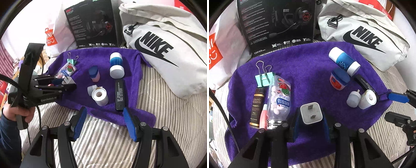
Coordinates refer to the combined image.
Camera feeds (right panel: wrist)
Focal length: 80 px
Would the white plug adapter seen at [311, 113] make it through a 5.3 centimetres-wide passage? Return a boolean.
True
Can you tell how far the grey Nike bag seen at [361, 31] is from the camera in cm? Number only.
14.4
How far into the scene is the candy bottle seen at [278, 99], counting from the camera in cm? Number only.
10.2
